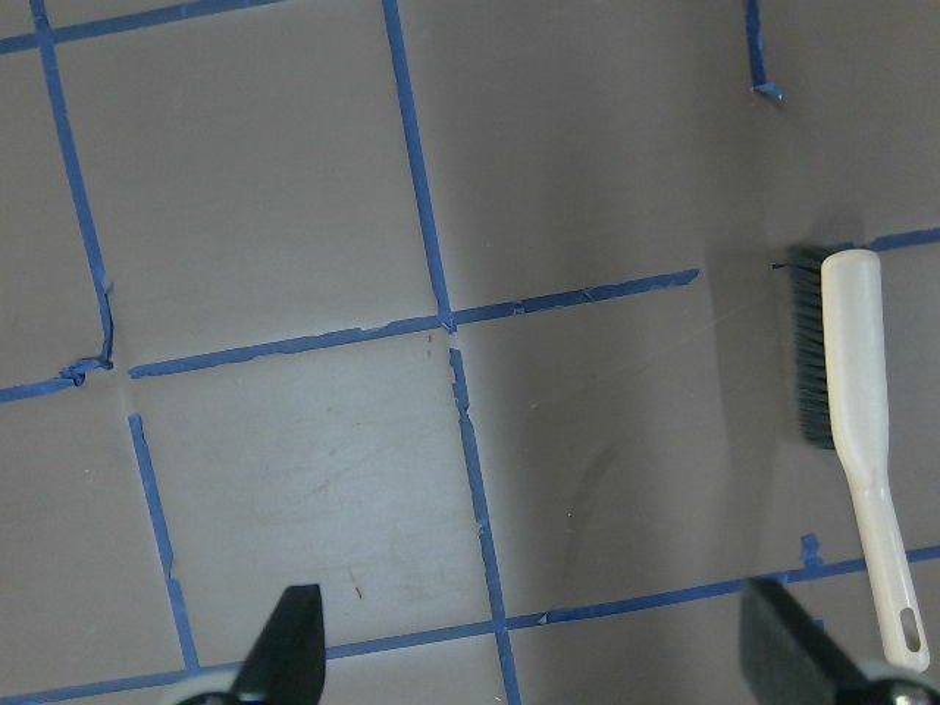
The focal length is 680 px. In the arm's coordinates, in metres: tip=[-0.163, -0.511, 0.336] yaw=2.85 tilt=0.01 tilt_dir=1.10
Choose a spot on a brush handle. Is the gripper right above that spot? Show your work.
Brush handle: pixel (854, 326)
Going straight down, the gripper lands at: (492, 377)
Gap right in the picture ≈ 0.241 m
Gap up in the picture ≈ 0.039 m
Picture right, in the arm's axes = (cos(yaw), sin(yaw)) = (cos(2.85), sin(2.85)) = (-0.958, 0.287)
Picture up, in the arm's axes = (-sin(yaw), cos(yaw)) = (-0.287, -0.958)
Move = gap right × picture right + gap up × picture up = 0.241 × (-0.958, 0.287) + 0.039 × (-0.287, -0.958) = (-0.242, 0.032) m
Goal = tip + move = (-0.163, -0.511) + (-0.242, 0.032) = (-0.405, -0.479) m
Distance to move = √((-0.242)² + 0.032²) = 0.244 m
Lined up (within 0.02 m)? 0.244 ≥ 0.02, so no
